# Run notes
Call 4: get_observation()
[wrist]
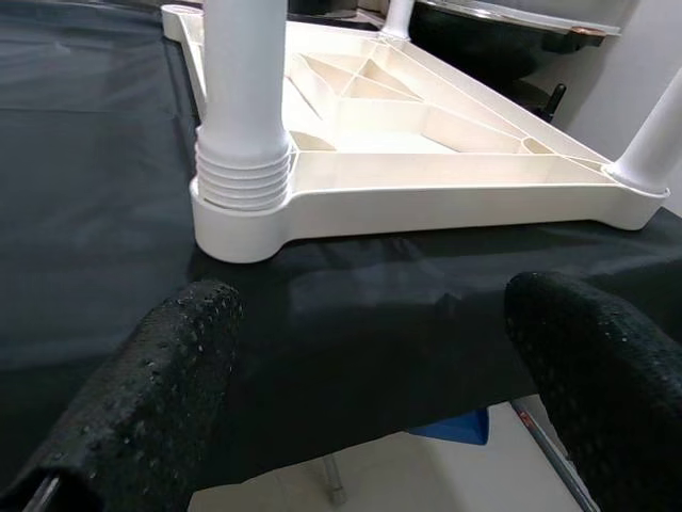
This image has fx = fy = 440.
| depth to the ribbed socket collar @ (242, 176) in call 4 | 19.2 cm |
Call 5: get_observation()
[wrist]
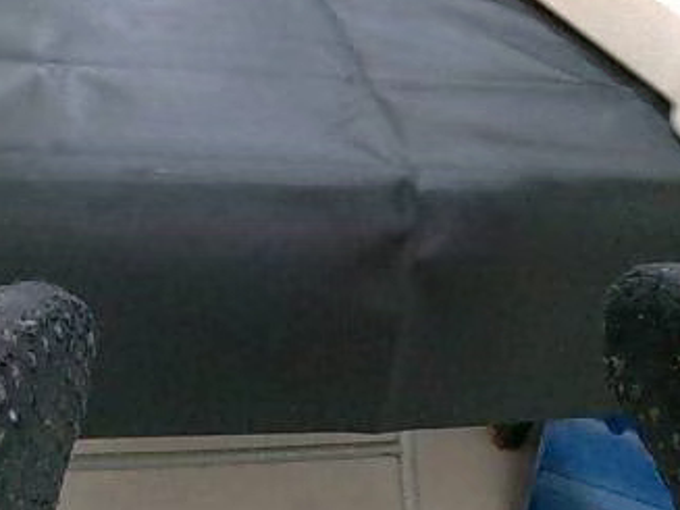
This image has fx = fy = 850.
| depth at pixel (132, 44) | 27.9 cm |
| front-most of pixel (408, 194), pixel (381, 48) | pixel (408, 194) |
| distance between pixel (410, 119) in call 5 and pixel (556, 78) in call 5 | 7.3 cm |
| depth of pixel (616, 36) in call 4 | 75.1 cm |
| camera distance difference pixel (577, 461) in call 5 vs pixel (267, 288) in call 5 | 71.3 cm |
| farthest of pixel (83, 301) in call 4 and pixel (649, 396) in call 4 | pixel (83, 301) in call 4 |
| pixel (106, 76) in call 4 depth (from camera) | 36.9 cm |
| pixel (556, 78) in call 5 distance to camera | 31.5 cm |
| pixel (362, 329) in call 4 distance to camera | 20.7 cm |
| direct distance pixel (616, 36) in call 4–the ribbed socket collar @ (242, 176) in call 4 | 83.4 cm |
